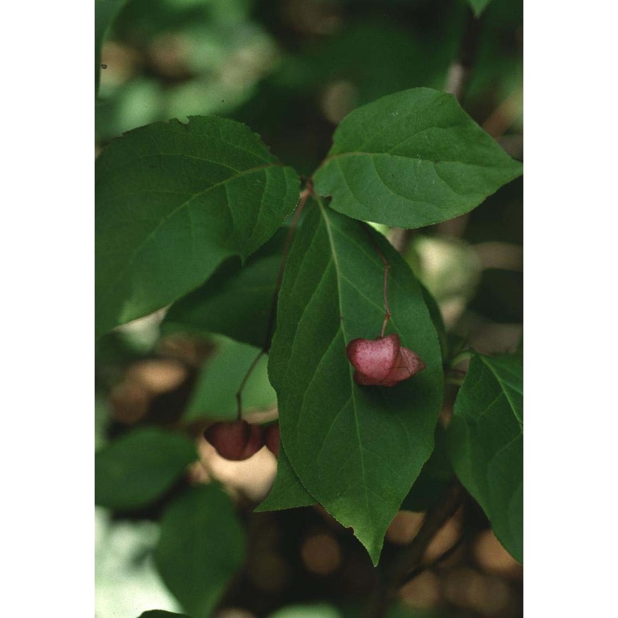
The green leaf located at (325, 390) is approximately 3.4 centimeters in width.
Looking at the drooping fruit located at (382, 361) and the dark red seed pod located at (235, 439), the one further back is the dark red seed pod.
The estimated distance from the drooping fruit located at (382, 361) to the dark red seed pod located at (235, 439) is 4.8 centimeters.
